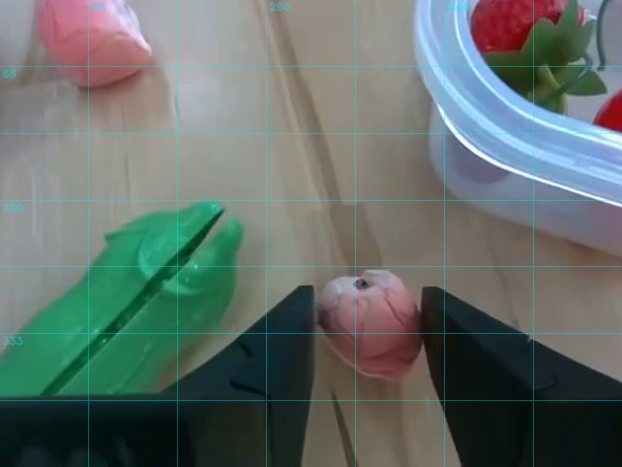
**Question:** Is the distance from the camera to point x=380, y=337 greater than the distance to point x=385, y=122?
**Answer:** No.

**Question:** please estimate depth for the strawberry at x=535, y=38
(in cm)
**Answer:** Approx. 11.1 centimeters.

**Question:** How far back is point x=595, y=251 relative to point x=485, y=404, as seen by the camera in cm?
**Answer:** Approx. 5.4 centimeters.

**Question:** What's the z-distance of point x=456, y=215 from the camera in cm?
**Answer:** Approx. 13.0 centimeters.

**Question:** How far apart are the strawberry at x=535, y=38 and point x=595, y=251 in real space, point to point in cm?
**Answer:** Approx. 6.7 centimeters.

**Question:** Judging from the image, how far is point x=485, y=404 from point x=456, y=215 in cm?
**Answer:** Approx. 7.0 centimeters.

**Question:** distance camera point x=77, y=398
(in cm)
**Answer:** Approx. 3.7 centimeters.

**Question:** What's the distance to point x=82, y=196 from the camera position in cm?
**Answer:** Approx. 13.4 centimeters.

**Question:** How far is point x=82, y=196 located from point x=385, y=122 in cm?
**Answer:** Approx. 9.8 centimeters.

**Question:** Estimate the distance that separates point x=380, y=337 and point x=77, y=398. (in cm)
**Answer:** Approx. 7.0 centimeters.

